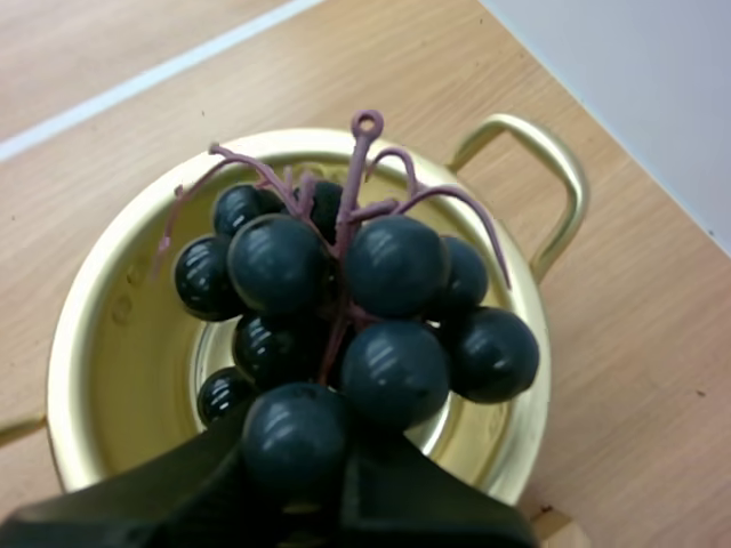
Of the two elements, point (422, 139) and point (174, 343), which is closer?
point (174, 343)

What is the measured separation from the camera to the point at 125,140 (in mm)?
261

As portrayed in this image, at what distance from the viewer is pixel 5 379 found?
0.218m

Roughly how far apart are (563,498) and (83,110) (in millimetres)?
337

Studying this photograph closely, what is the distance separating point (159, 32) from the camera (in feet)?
0.947

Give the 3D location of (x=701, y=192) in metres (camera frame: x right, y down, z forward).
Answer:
(0.170, -0.044, 0.223)

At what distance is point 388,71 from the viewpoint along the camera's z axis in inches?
10.59

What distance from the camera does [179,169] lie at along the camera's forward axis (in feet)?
0.561

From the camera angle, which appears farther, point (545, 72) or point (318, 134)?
point (545, 72)

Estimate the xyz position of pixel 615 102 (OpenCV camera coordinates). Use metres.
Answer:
(0.138, -0.099, 0.245)

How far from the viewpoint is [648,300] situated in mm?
215

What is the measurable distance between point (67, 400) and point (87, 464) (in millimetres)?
21

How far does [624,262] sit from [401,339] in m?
0.182

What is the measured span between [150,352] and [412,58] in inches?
8.75

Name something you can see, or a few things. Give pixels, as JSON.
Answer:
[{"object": "grapes", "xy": [369, 306]}]

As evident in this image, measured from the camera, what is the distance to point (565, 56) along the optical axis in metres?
0.256

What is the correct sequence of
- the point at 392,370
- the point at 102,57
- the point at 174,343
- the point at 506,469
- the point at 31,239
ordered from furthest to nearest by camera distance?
1. the point at 102,57
2. the point at 31,239
3. the point at 174,343
4. the point at 506,469
5. the point at 392,370

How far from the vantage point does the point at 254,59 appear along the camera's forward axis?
278 mm
